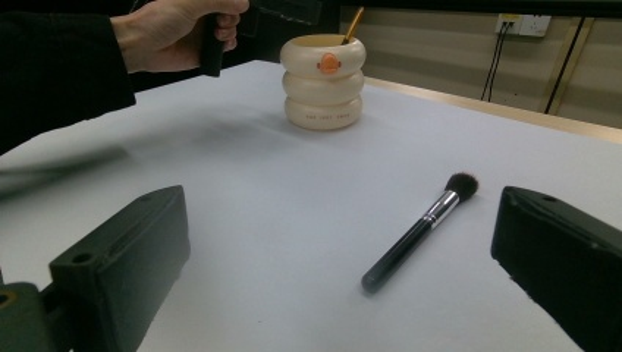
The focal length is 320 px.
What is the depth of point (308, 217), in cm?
26.0
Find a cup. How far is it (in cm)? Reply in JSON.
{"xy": [323, 63], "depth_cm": 34.2}
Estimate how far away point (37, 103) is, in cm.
27.7
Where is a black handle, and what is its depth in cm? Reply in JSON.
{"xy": [376, 276], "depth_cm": 19.8}
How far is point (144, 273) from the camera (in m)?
0.07
